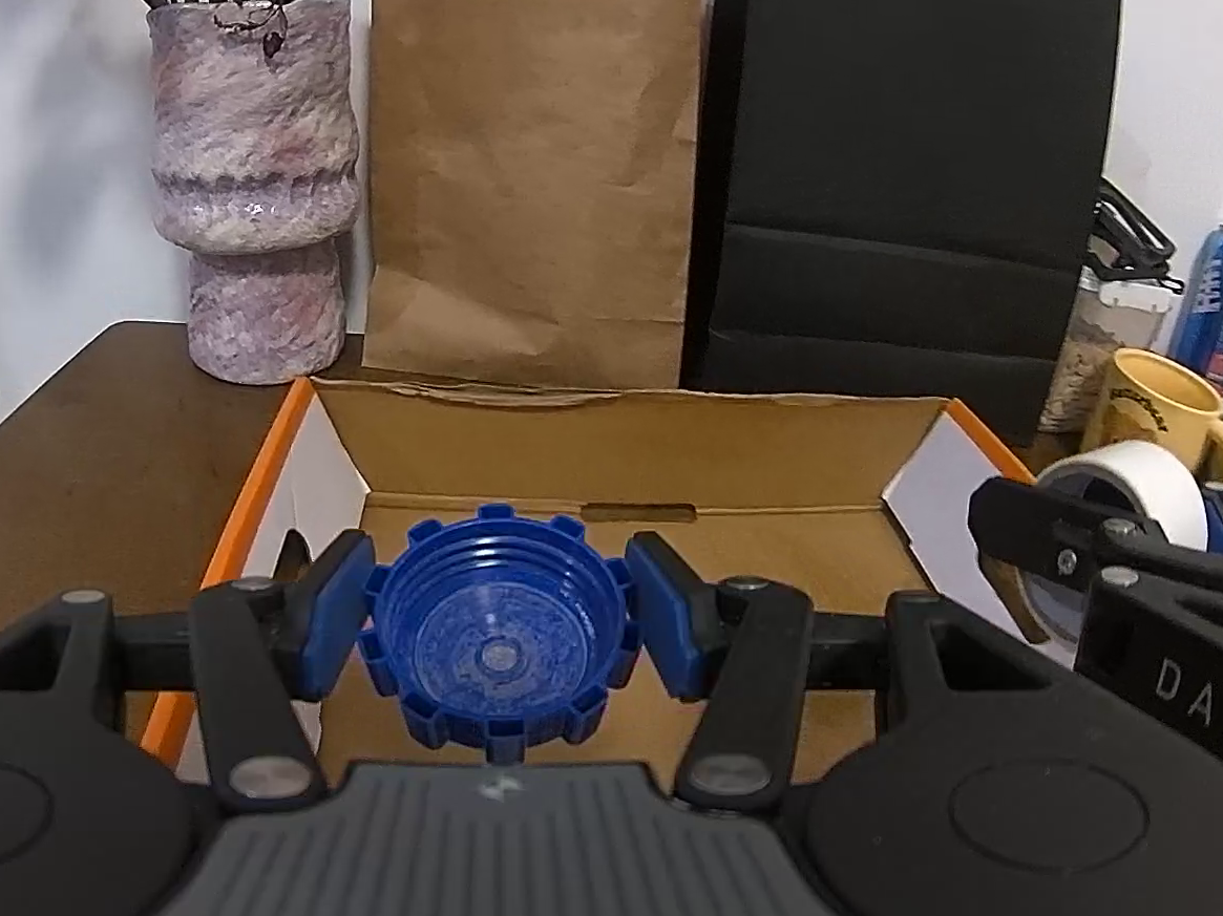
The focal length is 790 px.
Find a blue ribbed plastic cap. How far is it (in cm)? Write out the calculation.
Position in the image: (497, 632)
Edges: (370, 611), (636, 657)
Size in pixels = sqrt((636 - 370)^2 + (657 - 611)^2) = 270 px
Real size: about 4.7 cm
Distance = focal length * real size / size in pixels = 790 * 4.7 / 270 = 13.8 cm
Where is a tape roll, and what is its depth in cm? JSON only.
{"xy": [1139, 495], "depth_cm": 11.8}
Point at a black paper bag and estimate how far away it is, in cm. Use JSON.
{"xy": [908, 140], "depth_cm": 39.6}
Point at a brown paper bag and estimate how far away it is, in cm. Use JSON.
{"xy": [530, 160], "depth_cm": 46.6}
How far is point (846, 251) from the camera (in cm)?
42.5
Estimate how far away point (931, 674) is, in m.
0.072
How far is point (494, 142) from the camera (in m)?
0.468
